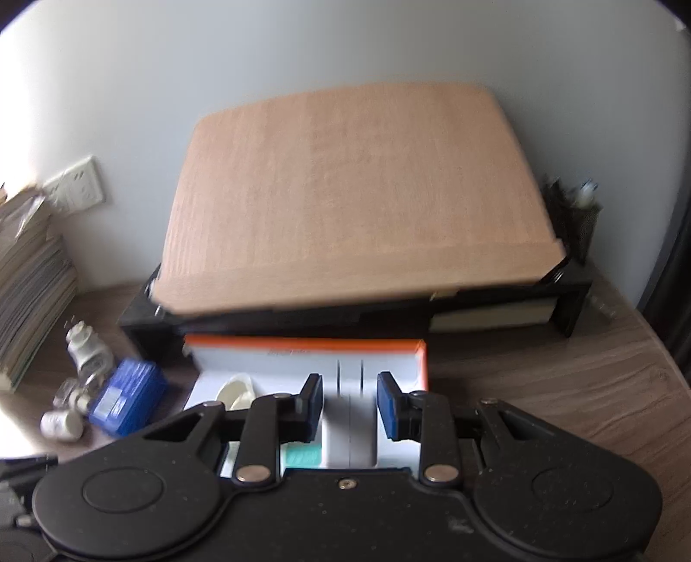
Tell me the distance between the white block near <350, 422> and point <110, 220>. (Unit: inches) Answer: 22.1 inches
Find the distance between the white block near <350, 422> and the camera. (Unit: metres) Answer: 0.127 metres
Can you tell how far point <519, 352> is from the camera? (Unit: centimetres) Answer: 29.3 centimetres
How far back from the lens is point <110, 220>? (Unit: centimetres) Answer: 44.4 centimetres
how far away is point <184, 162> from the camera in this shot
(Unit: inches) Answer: 13.2 inches
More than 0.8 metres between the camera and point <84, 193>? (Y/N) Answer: N
